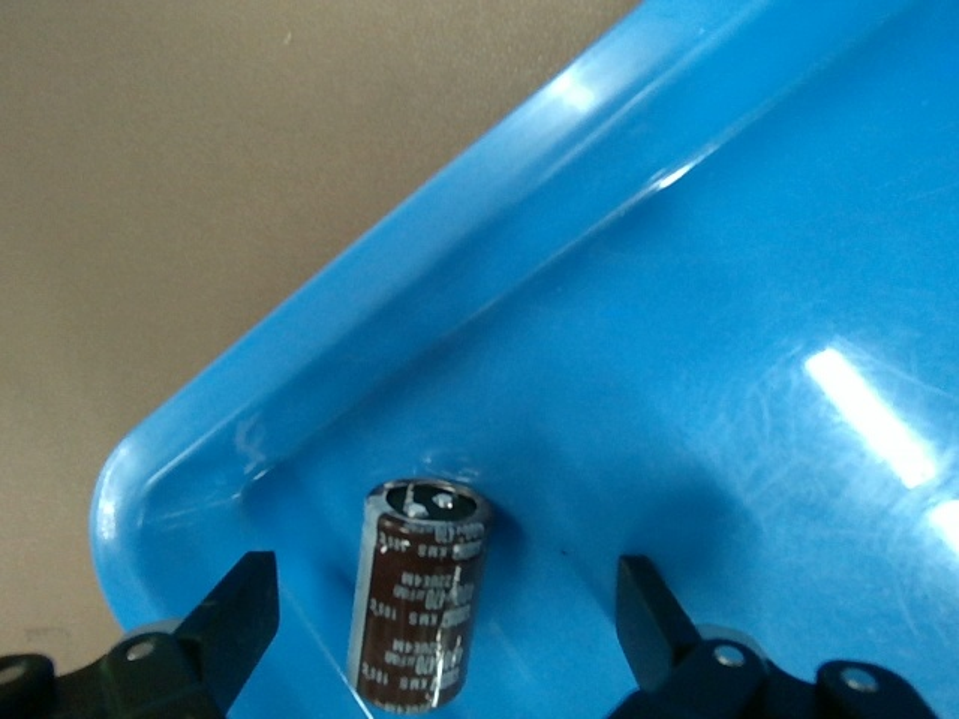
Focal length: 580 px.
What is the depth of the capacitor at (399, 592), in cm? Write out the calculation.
True span ≈ 2.8 cm
Opposite edges: (357, 586), (475, 605)
Span in pixels = √((475 − 357)² + (605 − 586)²) = 120 px
Depth = focal length × true span ÷ span in pixels = 580 × 2.8 ÷ 120 = 13.5 cm
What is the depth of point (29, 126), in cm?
17.1
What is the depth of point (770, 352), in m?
0.127
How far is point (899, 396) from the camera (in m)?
0.121
